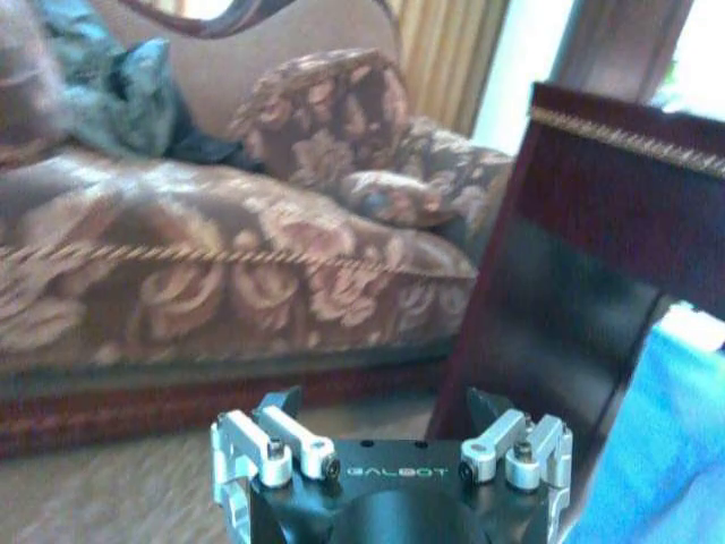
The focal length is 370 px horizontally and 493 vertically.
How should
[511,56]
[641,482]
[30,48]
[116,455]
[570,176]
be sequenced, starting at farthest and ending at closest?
[511,56], [116,455], [30,48], [570,176], [641,482]

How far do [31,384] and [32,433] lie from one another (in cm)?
9.4

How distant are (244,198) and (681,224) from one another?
31.14 inches

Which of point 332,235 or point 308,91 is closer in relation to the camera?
point 332,235

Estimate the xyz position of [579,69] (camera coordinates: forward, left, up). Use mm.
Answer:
(2296, -1336, 975)

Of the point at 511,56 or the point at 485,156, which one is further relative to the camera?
the point at 511,56

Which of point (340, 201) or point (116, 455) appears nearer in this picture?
point (116, 455)

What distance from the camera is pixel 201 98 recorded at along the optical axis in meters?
1.366

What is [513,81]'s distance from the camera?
2.620 m

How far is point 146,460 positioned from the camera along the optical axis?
2.755ft

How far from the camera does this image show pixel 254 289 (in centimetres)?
75.3

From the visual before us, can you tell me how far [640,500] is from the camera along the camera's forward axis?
0.476 m

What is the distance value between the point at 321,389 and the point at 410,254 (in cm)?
38.3

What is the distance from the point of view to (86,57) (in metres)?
0.987

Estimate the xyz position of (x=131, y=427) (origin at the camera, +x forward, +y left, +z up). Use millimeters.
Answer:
(771, 497, -240)

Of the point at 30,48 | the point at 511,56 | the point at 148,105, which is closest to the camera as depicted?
the point at 30,48

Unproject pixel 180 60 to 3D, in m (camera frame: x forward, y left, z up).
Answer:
(1.333, 0.680, 0.590)

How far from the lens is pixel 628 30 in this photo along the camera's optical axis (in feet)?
7.274

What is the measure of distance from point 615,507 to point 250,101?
1307mm

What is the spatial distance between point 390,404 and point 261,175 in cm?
73.5

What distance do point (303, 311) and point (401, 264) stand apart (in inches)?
12.17

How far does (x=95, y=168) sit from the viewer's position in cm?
73.4

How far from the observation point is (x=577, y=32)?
219.6cm
